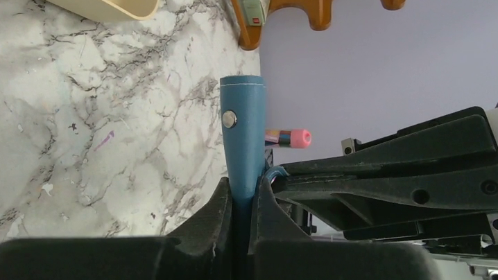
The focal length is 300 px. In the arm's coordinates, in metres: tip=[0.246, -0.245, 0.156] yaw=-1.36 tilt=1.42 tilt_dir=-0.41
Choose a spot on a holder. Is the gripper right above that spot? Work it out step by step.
Holder: pixel (243, 135)
Spot straight below the gripper: (22, 180)
Gap right in the image ≈ -0.038 m (measured in the arm's xy plane; from this camera angle, the point appears right of the landing spot)
Gap up in the image ≈ 0.020 m
Image right, in the arm's axes = (cos(yaw), sin(yaw)) = (cos(-1.36), sin(-1.36)) = (0.209, -0.978)
Image up, in the arm's axes = (-sin(yaw), cos(yaw)) = (0.978, 0.209)
Move = gap right · image right + gap up · image up = -0.038 · (0.209, -0.978) + 0.020 · (0.978, 0.209) = (0.012, 0.041) m
Target = tip + move = (0.246, -0.245) + (0.012, 0.041) = (0.258, -0.204) m
Length of the move = √(0.012² + 0.041²) = 0.043 m
Lined up (within 0.02 m)? 0.043 ≥ 0.02, so no
